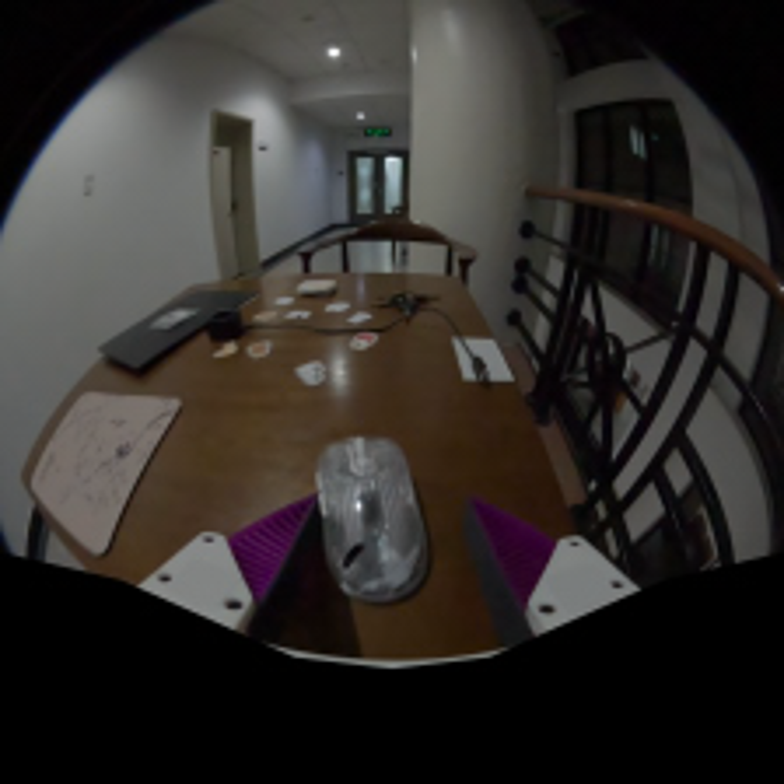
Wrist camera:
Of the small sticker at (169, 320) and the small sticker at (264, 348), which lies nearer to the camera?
the small sticker at (264, 348)

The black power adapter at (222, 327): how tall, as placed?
0.031 meters

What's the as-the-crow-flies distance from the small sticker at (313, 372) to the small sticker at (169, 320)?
0.375 meters

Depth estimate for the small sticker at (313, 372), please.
0.341 meters

